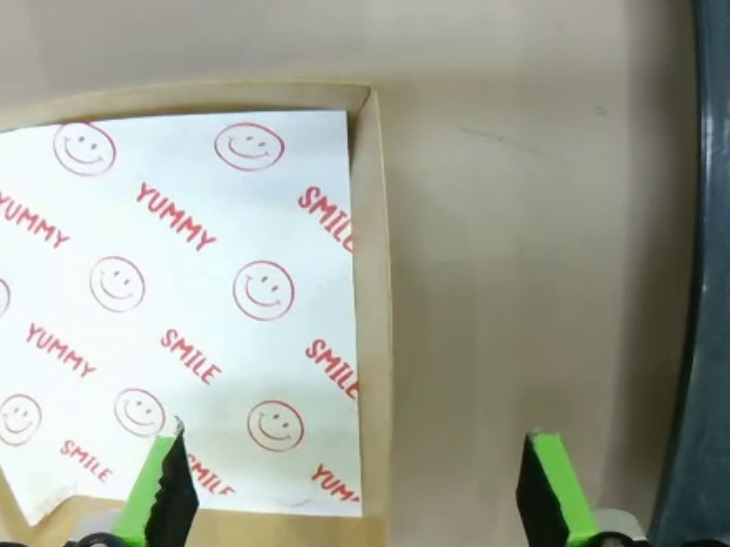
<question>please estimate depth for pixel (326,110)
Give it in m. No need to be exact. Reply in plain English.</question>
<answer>0.15m from the camera.</answer>
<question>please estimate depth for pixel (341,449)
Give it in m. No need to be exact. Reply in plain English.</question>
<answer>0.18m from the camera.</answer>
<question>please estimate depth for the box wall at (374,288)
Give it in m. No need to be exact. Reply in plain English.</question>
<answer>0.16m from the camera.</answer>
